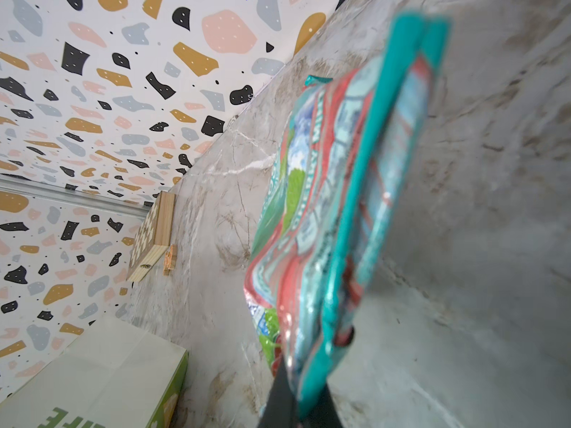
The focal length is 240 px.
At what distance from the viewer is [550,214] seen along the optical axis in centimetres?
8.2

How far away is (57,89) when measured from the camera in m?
0.393

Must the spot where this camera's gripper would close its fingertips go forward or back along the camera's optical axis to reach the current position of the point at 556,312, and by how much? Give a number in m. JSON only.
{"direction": "back", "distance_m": 0.017}

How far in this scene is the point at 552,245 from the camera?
0.080 metres

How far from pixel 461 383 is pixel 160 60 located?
0.427 meters

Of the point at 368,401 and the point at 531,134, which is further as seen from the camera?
the point at 368,401

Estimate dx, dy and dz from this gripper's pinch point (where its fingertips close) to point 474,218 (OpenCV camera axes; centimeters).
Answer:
(7.7, -4.8, 0.5)

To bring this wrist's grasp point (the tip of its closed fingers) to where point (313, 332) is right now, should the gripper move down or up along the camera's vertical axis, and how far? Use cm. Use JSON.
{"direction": "up", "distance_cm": 2.3}

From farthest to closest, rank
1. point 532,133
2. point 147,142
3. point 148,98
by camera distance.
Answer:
1. point 147,142
2. point 148,98
3. point 532,133

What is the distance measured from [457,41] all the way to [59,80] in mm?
506

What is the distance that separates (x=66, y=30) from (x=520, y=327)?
48.5 centimetres

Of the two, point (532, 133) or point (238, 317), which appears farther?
point (238, 317)

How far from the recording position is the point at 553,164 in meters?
0.084

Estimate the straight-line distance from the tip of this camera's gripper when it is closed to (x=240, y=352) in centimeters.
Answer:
15.3

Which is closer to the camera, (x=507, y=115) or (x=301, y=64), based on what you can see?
(x=507, y=115)

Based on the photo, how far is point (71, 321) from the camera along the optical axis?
69.3 centimetres

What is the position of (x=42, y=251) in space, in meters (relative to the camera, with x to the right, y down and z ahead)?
(-0.651, 0.096, 0.687)

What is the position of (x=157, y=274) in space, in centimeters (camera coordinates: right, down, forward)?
(-27.1, 12.0, 53.1)

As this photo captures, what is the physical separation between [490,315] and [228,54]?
0.360m

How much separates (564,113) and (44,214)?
986 millimetres

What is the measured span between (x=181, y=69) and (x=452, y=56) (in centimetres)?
34.0

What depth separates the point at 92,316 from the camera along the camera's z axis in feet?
2.360

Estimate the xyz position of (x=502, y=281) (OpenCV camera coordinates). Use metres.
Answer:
(0.085, 0.025, 0.089)

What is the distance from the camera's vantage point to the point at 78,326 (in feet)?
2.297

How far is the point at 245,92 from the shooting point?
0.372 metres

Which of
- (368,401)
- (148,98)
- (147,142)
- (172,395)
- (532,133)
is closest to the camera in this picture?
(532,133)

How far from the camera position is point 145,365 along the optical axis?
0.280m
